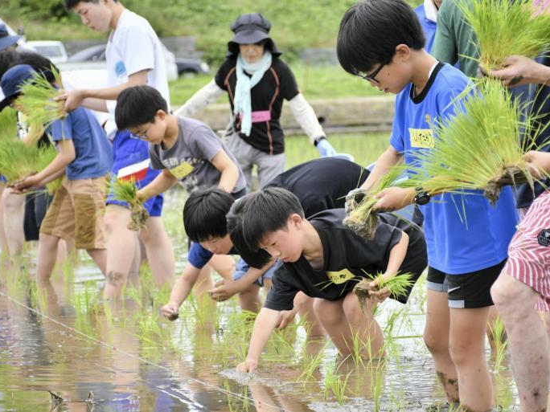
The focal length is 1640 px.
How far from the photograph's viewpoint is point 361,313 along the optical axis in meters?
6.88

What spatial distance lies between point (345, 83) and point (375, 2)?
3053cm

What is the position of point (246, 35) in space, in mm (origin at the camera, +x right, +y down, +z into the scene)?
(-190, -1134, 10903)

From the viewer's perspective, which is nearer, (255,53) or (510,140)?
(510,140)

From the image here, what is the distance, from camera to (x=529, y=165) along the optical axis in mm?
4738

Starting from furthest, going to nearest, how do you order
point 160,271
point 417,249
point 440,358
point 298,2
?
point 298,2, point 160,271, point 417,249, point 440,358

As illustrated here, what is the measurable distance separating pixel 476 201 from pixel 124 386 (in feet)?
6.51

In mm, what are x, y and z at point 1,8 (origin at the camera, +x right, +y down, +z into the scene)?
(-8292, -5991, 49654)

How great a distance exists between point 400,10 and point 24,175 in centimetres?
596

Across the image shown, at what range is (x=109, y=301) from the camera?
9606mm

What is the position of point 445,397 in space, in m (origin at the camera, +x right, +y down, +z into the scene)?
(0.65, 0.73, 6.29)

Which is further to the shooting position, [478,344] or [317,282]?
[317,282]

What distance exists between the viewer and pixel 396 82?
17.9 feet

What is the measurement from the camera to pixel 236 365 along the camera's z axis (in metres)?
7.25

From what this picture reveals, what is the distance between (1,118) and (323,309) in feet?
18.6

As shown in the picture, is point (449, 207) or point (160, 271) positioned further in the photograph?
point (160, 271)

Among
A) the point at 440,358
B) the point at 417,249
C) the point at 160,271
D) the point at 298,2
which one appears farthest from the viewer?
the point at 298,2

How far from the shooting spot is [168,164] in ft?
28.8

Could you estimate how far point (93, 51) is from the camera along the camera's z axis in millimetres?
38593

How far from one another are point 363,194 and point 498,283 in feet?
2.62

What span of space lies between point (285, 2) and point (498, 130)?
5011 centimetres

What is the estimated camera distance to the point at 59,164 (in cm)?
1038

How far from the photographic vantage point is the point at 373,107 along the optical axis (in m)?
23.2
